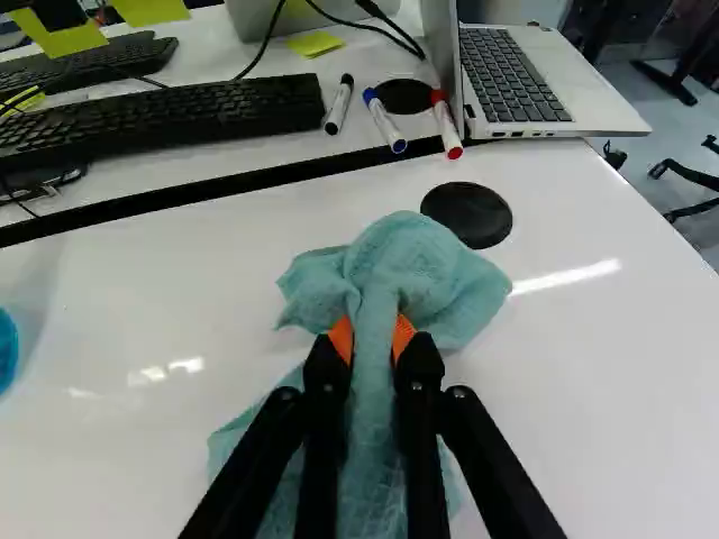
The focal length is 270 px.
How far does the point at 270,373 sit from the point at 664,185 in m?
2.004

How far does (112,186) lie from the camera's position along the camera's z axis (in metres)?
0.296

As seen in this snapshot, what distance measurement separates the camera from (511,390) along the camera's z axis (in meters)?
0.190

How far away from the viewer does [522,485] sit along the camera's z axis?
87 millimetres

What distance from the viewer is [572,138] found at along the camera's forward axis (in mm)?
326

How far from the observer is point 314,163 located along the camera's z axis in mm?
311

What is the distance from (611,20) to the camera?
1.416m

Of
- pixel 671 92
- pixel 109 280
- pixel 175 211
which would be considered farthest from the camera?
pixel 671 92

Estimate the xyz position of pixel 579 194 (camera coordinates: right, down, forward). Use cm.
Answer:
(22.1, -9.0, 28.1)

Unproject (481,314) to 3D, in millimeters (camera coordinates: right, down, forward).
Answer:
(79, 25, 190)

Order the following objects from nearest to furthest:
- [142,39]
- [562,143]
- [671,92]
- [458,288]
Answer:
[458,288] → [562,143] → [142,39] → [671,92]

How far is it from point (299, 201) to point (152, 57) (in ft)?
1.325

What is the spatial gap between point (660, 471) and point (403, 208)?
272mm

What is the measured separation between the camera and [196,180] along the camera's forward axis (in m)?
0.298

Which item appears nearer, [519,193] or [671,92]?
[519,193]

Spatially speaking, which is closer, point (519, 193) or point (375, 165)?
point (519, 193)

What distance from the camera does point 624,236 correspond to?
254 mm

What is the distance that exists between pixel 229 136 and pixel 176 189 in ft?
0.291

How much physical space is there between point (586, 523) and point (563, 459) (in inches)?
1.32

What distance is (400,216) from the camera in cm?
18.0

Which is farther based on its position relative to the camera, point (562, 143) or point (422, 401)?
point (562, 143)

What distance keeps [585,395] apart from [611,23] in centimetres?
230.6

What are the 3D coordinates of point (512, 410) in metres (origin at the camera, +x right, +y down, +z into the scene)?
(0.098, 0.089, 0.183)
